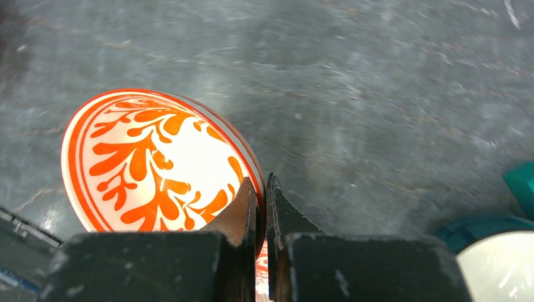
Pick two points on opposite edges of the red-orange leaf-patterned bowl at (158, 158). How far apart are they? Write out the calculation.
Physical span ~ 10.5 cm
Edges: (61, 156), (260, 171)
Span in pixels = sqrt((260 - 61)**2 + (171 - 156)**2) = 200 px
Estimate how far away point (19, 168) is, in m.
0.272
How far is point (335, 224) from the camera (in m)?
0.250
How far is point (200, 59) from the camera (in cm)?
24.2
